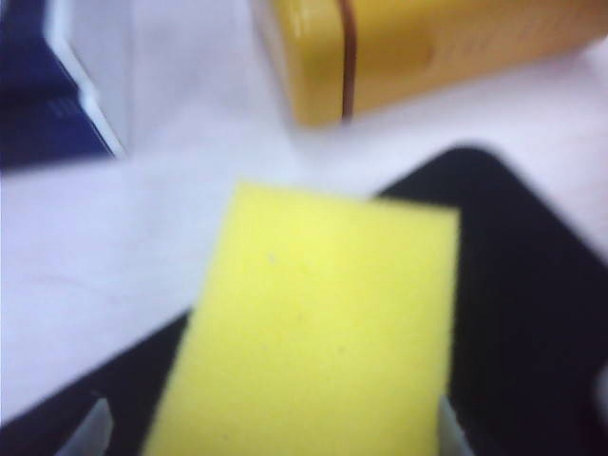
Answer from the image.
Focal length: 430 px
From the jaws, how far left or right is the sponge at (313, 353)? Tell me briefly. From here, 10 mm right.
How far is the sponge at (313, 353) from where the picture was taken? Tell me briefly. Somewhere near 111 mm.
